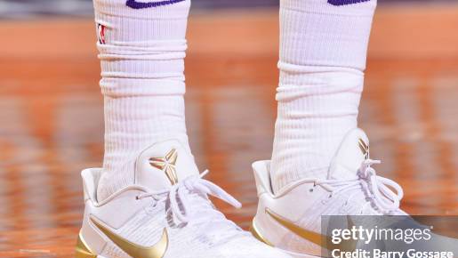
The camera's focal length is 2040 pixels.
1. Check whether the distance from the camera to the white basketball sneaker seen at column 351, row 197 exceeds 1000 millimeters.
yes
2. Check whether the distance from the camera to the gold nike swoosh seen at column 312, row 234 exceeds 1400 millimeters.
yes
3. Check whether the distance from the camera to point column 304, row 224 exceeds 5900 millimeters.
no
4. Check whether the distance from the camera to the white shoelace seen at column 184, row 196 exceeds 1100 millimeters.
yes
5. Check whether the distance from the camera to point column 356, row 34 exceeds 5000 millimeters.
no
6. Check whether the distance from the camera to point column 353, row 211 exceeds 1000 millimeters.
yes
